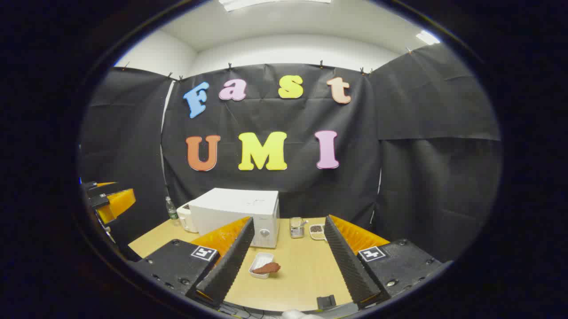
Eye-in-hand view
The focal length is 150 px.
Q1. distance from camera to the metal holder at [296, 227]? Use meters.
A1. 0.701

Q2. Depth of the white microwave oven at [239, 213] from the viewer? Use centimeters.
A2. 52.9

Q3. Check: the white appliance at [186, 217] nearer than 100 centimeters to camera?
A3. yes

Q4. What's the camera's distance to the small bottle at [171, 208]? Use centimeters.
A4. 62.0

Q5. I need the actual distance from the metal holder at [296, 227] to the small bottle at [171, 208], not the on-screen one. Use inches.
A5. 30.9

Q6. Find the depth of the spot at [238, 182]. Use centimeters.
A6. 101.6

